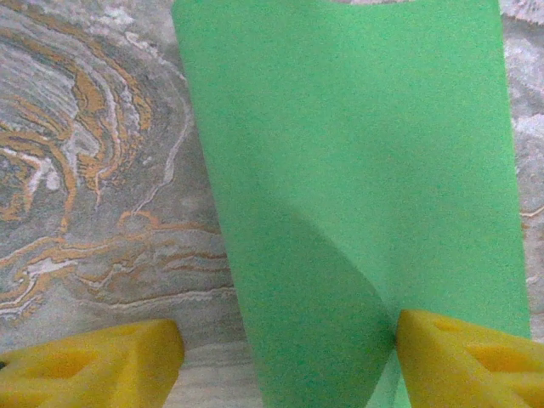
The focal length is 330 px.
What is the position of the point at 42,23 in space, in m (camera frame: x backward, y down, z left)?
(-0.078, -0.043, 0.055)

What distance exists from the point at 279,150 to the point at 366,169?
0.025m

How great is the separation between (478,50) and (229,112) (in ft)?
0.240

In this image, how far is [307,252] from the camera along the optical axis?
3.38 inches

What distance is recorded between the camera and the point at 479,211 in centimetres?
9.8

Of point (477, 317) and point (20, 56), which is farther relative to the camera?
point (477, 317)

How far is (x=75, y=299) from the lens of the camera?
86 millimetres

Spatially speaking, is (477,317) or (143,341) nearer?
(143,341)

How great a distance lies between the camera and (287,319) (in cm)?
8.5

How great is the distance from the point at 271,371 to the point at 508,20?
0.391 feet

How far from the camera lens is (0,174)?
0.080 m

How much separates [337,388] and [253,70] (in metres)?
0.085

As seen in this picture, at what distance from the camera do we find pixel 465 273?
98mm

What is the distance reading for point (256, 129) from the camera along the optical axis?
81 mm

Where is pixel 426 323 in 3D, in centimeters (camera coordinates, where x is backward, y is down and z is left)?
(-7.9, 2.9, -3.6)

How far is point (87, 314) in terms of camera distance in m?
0.087

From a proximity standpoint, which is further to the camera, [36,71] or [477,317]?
[477,317]
